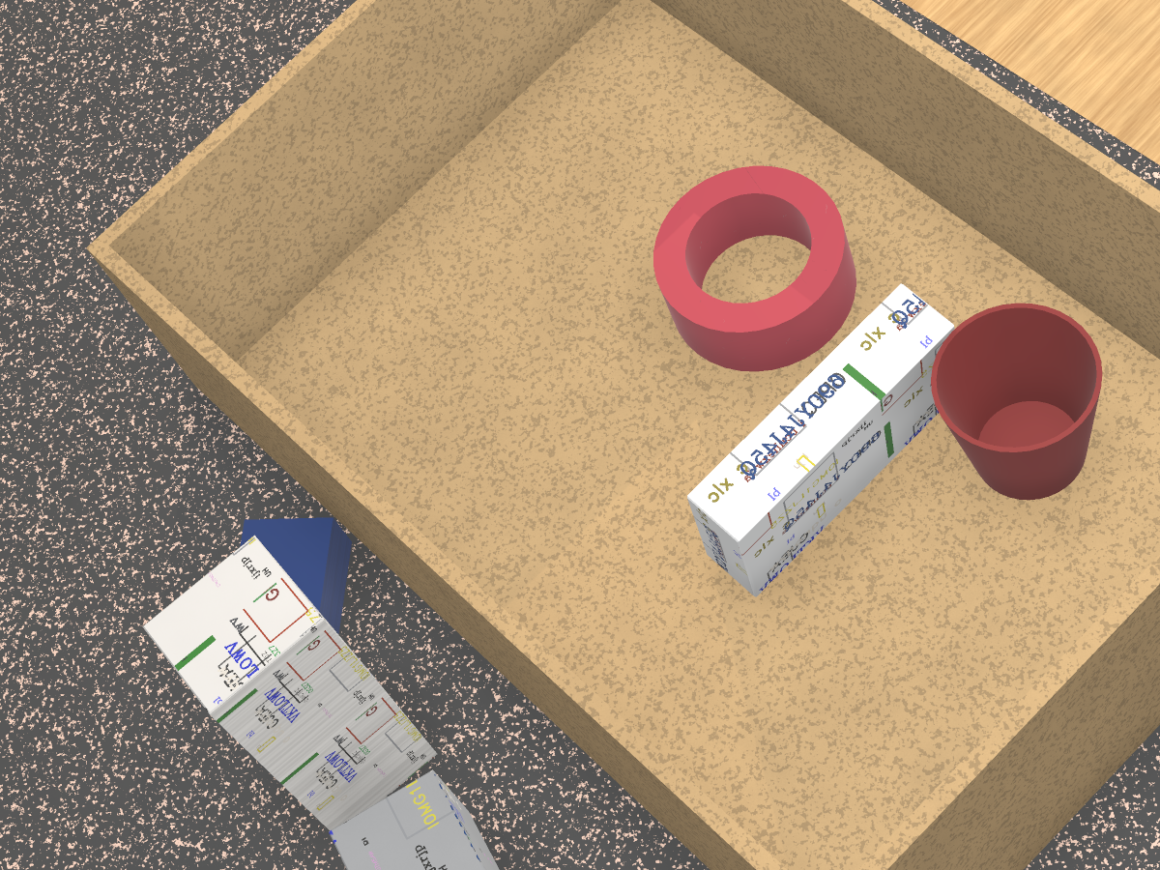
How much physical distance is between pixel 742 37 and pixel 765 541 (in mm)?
360

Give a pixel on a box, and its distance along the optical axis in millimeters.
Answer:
(822,443), 1345 millimeters

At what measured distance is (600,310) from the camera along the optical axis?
1529 mm

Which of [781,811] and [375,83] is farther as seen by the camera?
[375,83]

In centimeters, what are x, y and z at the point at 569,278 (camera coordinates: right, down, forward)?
(-0.6, -9.7, 154.5)

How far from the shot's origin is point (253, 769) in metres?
1.445

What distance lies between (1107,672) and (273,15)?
797mm

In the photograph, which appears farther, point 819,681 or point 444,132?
point 444,132

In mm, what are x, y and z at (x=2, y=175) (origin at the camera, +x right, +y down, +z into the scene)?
(-397, -178, 1701)

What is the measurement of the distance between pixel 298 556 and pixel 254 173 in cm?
23.1

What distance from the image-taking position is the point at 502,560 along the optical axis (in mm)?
1466

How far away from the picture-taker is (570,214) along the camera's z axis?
156.8 centimetres

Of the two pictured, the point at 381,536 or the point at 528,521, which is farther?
the point at 528,521

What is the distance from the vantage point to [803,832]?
4.408 feet

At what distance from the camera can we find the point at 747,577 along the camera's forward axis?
1.385 meters

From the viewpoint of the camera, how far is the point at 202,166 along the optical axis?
144.8cm

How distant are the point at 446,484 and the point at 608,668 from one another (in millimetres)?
164

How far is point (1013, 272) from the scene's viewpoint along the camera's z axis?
4.826ft
